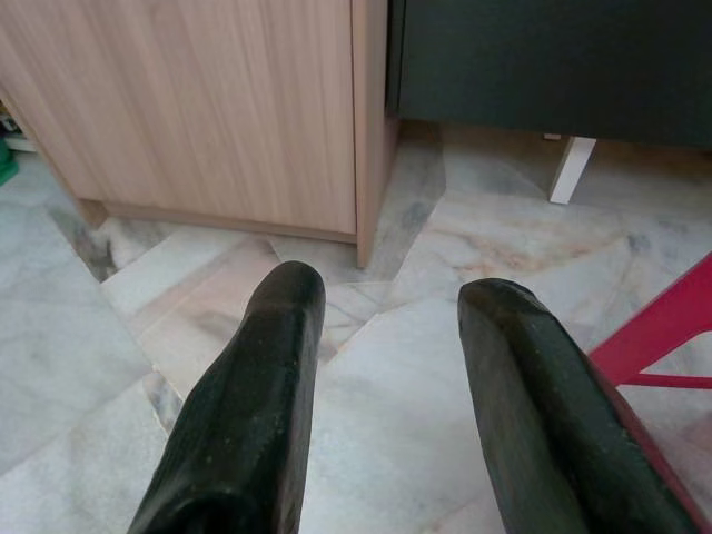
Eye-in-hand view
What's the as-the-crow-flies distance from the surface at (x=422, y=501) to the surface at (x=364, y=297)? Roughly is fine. 34 centimetres
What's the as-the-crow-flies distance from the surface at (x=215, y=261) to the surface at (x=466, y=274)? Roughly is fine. 47 centimetres
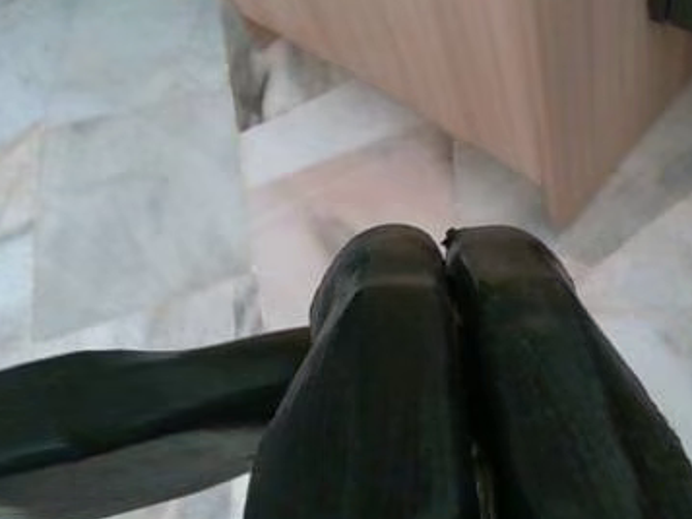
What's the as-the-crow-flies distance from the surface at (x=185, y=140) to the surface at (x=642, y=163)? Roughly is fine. 64 centimetres
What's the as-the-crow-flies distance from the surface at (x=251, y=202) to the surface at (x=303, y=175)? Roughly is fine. 8 centimetres
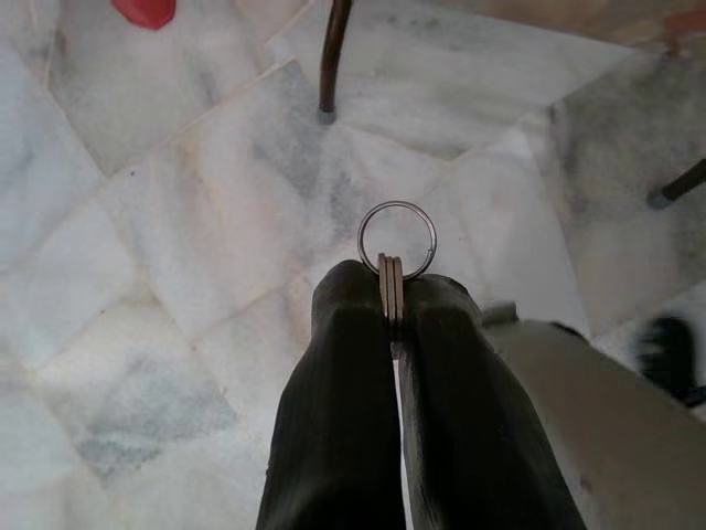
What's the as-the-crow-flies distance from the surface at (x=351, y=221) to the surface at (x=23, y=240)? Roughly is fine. 52 centimetres
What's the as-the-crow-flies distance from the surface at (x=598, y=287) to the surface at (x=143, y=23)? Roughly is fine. 77 centimetres
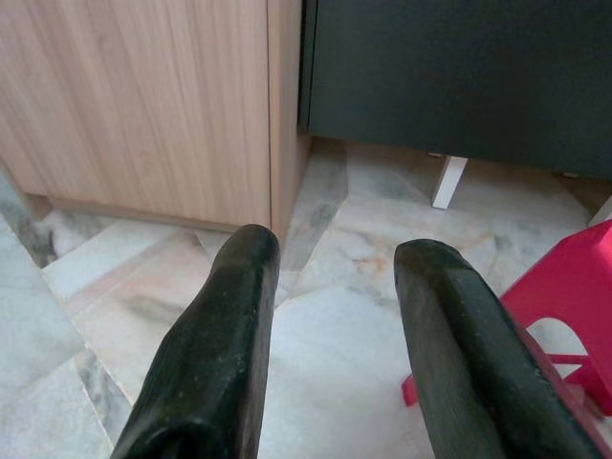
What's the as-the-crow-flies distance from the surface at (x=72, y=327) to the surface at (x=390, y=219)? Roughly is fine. 72 centimetres
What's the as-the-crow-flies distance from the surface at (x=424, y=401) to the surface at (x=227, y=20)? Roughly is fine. 55 centimetres
